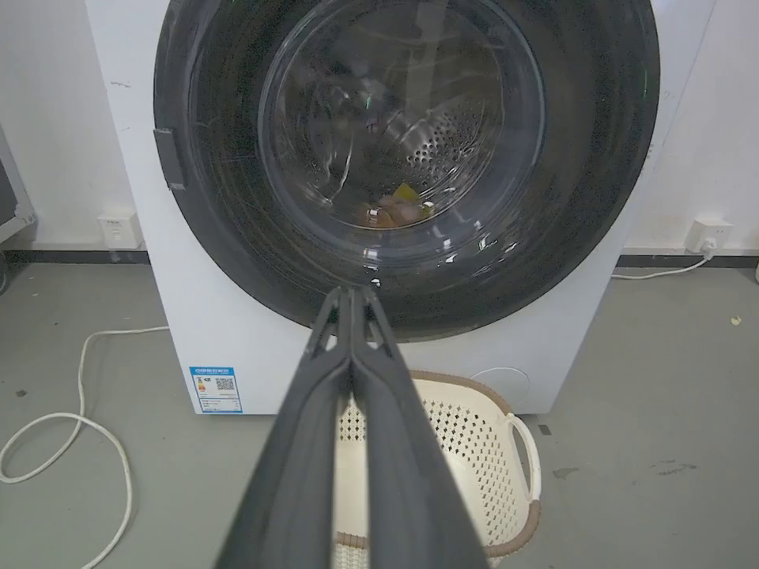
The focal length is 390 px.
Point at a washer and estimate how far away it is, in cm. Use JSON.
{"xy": [395, 145], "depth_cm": 45.7}
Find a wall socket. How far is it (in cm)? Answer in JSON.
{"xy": [711, 230], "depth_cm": 106.0}
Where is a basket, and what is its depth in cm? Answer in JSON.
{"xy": [473, 421], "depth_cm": 58.2}
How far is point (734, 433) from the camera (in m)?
0.665
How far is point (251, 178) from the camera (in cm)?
43.3
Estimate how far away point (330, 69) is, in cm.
40.4
